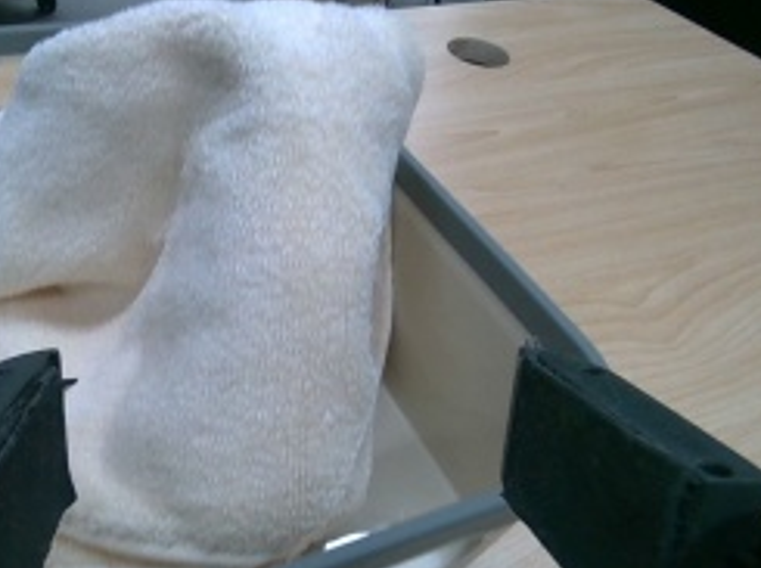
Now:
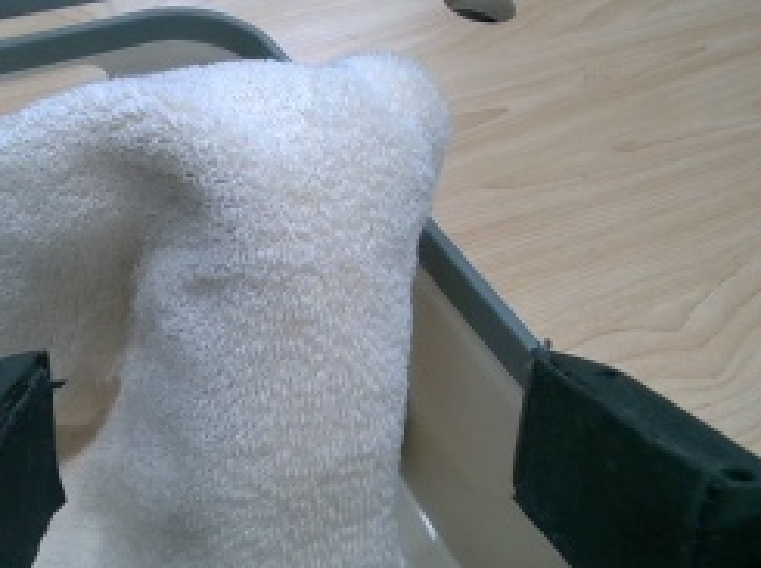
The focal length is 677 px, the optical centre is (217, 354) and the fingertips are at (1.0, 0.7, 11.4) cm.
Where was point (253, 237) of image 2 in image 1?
[274, 95]
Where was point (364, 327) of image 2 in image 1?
[351, 167]
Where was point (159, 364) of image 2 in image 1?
[200, 198]
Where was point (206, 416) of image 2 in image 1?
[233, 224]
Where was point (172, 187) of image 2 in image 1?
[218, 70]
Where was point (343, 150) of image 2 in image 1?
[341, 52]
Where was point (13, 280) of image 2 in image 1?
[96, 141]
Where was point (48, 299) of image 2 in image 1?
[119, 158]
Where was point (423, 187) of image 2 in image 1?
[401, 96]
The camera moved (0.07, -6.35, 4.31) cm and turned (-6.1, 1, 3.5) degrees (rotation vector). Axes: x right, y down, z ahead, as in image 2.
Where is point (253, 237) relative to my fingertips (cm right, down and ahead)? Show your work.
In image 1: (274, 95)
Lens distortion: small
With the camera's turn undone = (274, 95) rotated by (6.1, -1, -3.5) degrees = (246, 6)
Disparity in y = 6 - 237 = -231 px
Pixels from centre = 6 - 354 = -348 px
Depth = (focal length * move down - pixels from centre * move ahead) / disparity = (677 * (-6.35) - (-348) * 4.31) / (-231) = (-4298.95 - (-1499.88)) / (-231) = -2799.07 / (-231) = 12.1 cm
Right of the camera = (x - centre x) * depth / focal length = (253 - 217) * 12.1 / 677 = 0.6 cm
Down from the camera = (y - centre y) * depth / focal length = (237 - 354) * 12.1 / 677 = -2.1 cm
From the fingertips = (right, down, depth) - fingertips = (0.6, -2.1, 12.1) - (1.0, 0.7, 11.4) = (-0.4, -2.8, 0.7) cm
Between the fingers? no
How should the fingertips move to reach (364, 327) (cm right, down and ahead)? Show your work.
In image 1: (351, 167)
Lens distortion: small
With the camera's turn undone = (351, 167) rotated by (6.1, -1, -3.5) degrees = (329, 80)
Disparity in y = 80 - 327 = -247 px
Pixels from centre = 80 - 354 = -274 px
Depth = (focal length * move down - pixels from centre * move ahead) / disparity = (677 * (-6.35) - (-274) * 4.31) / (-247) = (-4298.95 - (-1180.94)) / (-247) = -3118.01 / (-247) = 12.6 cm
Right of the camera = (x - centre x) * depth / focal length = (364 - 217) * 12.6 / 677 = 2.7 cm
Down from the camera = (y - centre y) * depth / focal length = (327 - 354) * 12.6 / 677 = -0.5 cm
From the fingertips = (right, down, depth) - fingertips = (2.7, -0.5, 12.6) - (1.0, 0.7, 11.4) = (1.7, -1.2, 1.2) cm
Between the fingers? no
